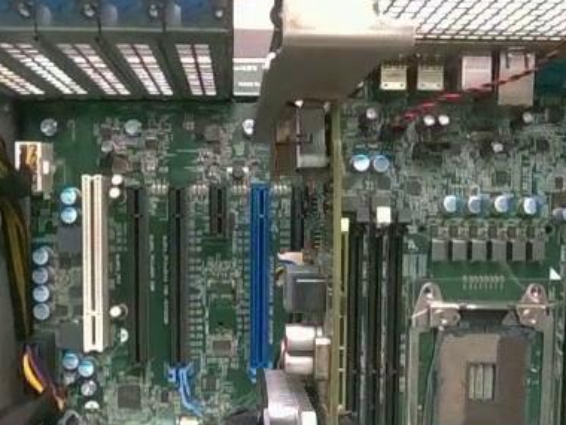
distance pixel (431, 403) to pixel (112, 117) (millimeters) ... 218
pixel (408, 406) distance to camera (millimeters) ... 299
camera range to pixel (404, 318) (millimeters) ... 300
pixel (46, 97) depth (from camera) (millimeters) ... 283
camera depth of pixel (36, 199) (millimeters) ... 289
range to pixel (49, 90) (millimeters) ... 269
pixel (46, 97) to pixel (404, 318) straight line (millimeters) ... 209
pixel (112, 117) camera depth (millimeters) ... 292
